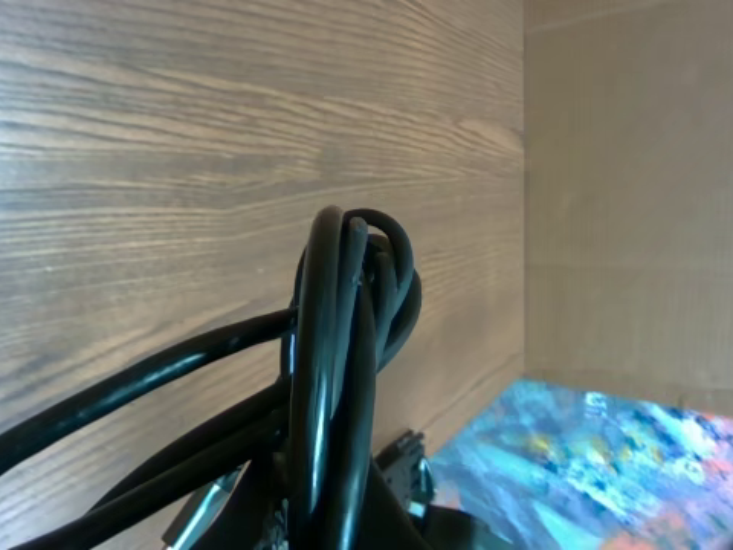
please estimate depth for the point at [365, 77]

0.486 metres

Along the viewing direction, how far away is the point at [648, 326]?

0.805 metres

Which object, the point at [483, 347] or the point at [348, 38], has more distance to the camera?

the point at [483, 347]

Which of the point at [379, 480] and the point at [113, 61] is the camera farther from?

the point at [113, 61]

Estimate the distance between the camera and the point at [610, 303].

0.830 metres

